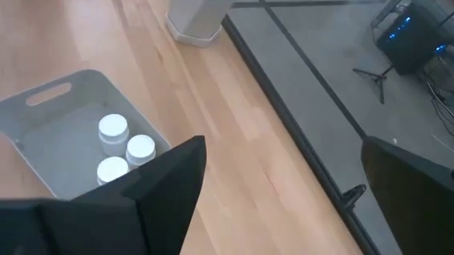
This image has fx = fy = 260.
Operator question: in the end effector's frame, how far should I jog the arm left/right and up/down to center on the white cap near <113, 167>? left 19.6 centimetres and down 12.9 centimetres
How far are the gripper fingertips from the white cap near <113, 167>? around 30.2 centimetres
